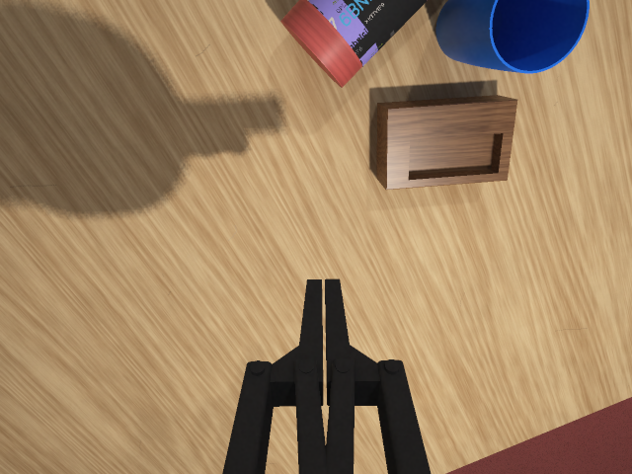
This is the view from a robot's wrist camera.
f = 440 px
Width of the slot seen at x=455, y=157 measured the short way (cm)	2.4 centimeters
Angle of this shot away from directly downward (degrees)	24°
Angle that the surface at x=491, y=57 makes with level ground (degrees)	90°
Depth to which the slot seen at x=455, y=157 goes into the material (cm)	1.0 centimeters
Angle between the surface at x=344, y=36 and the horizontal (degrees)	8°
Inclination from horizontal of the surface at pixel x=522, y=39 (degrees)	87°
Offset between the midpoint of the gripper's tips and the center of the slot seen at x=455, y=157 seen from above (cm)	9.3 centimeters
